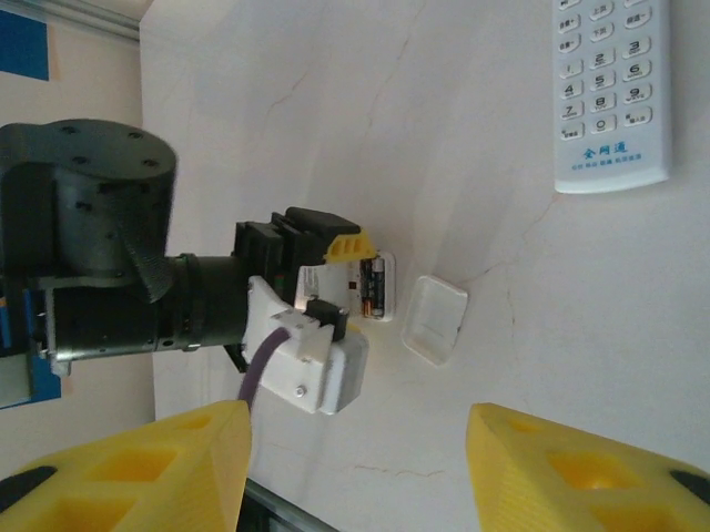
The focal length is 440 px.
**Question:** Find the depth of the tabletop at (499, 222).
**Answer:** Approximately 0.265m.

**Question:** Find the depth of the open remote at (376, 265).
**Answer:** Approximately 0.330m.

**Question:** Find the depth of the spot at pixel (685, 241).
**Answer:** Approximately 0.197m.

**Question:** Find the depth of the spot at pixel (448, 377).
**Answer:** Approximately 0.295m.

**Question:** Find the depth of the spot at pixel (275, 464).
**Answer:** Approximately 0.462m.

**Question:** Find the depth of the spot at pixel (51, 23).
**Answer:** Approximately 0.733m.

